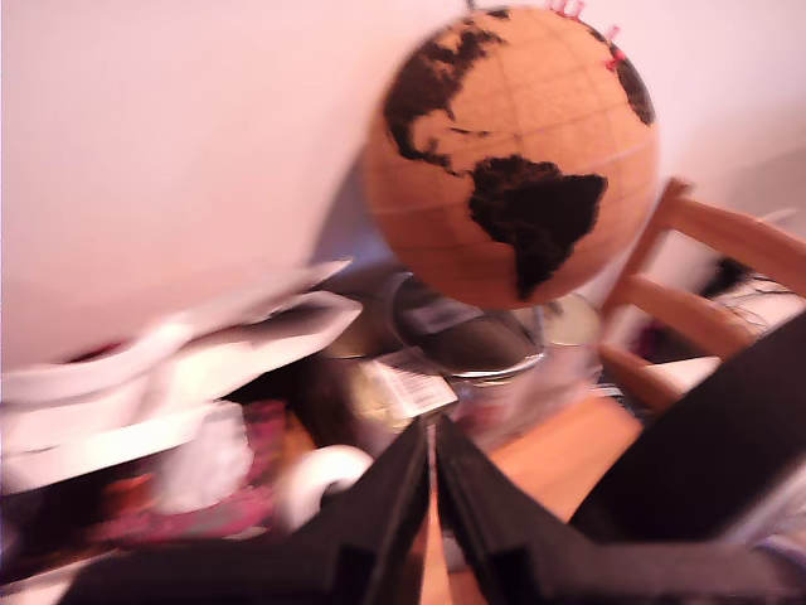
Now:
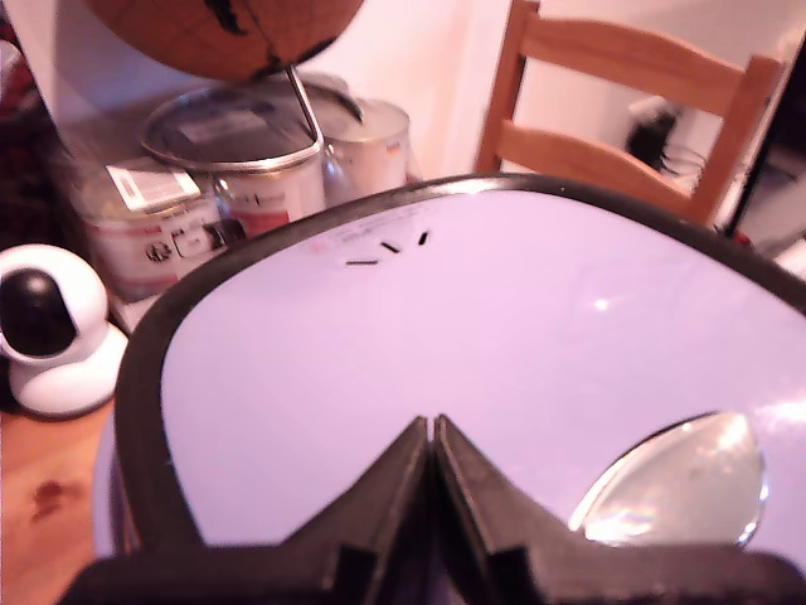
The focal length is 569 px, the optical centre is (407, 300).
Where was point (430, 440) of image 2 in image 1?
on the gripper
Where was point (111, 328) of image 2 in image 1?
hidden
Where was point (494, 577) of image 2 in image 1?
on the gripper
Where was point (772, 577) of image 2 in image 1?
on the gripper
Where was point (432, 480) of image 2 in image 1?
on the gripper
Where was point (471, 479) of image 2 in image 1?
on the gripper
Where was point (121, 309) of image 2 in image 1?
hidden
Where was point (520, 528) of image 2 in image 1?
on the gripper
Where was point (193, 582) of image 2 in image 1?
on the gripper
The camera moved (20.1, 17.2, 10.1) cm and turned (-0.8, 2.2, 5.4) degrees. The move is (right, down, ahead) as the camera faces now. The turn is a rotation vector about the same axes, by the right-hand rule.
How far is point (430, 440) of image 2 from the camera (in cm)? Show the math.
Match in image 1: it moves with the camera, so can't triangulate
Depth ≈ 11.7 cm
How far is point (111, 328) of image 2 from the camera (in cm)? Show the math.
Match in image 1: hidden, so can't triangulate
Depth ≈ 45.3 cm
